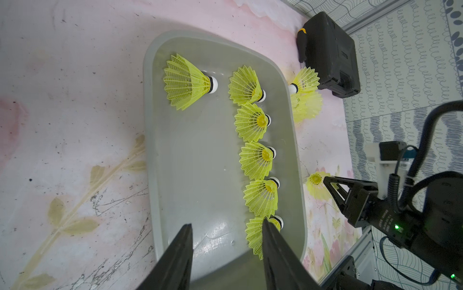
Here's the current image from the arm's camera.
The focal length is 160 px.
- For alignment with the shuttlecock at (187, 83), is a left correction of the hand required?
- Yes
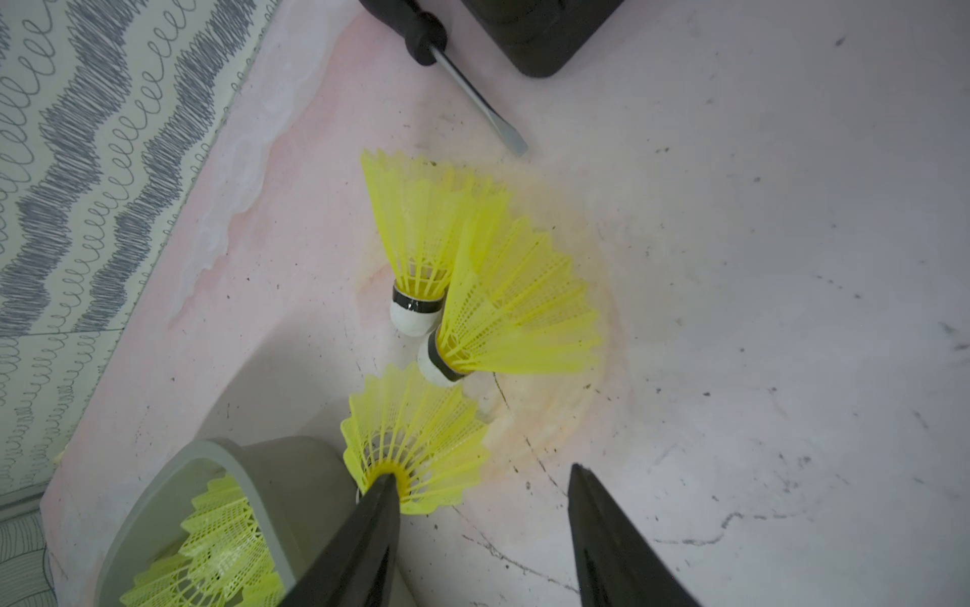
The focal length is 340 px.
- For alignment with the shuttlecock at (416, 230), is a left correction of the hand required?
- Yes
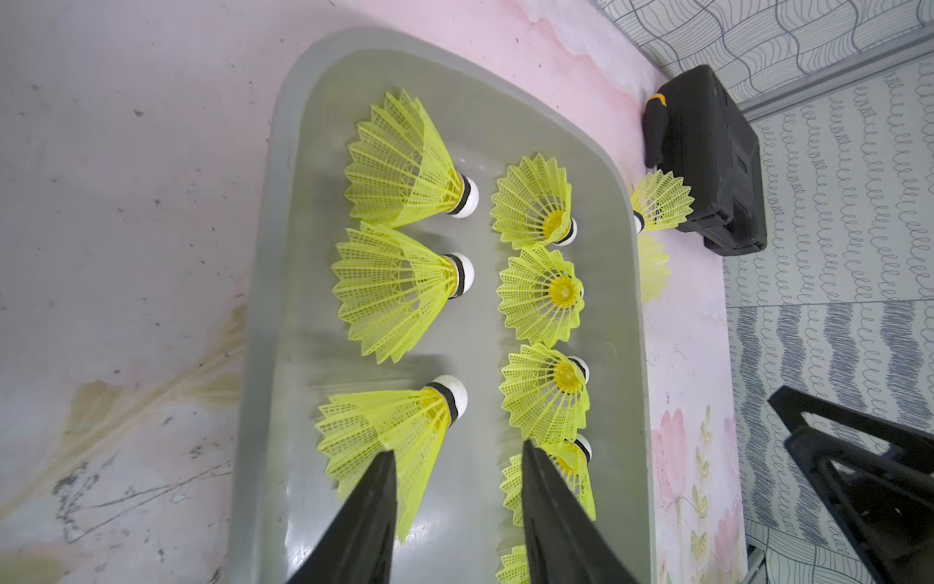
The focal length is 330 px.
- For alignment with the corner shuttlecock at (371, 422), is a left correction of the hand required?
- Yes
